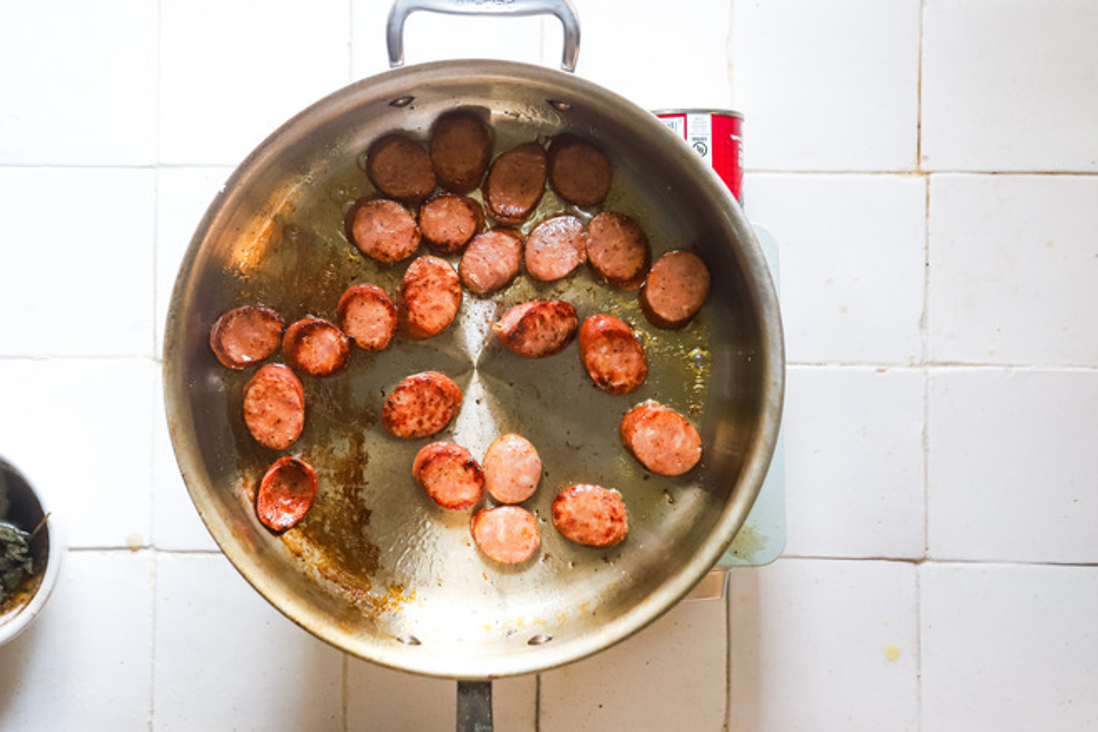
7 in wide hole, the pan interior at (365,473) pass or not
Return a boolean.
false
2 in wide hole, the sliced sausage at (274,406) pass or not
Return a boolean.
true
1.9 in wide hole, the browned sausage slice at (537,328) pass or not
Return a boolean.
true
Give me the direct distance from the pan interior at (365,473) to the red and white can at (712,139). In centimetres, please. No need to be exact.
About 24 cm apart.
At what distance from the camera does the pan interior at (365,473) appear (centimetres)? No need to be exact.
It's 52 cm away.
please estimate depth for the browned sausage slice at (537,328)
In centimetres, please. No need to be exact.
51 cm.
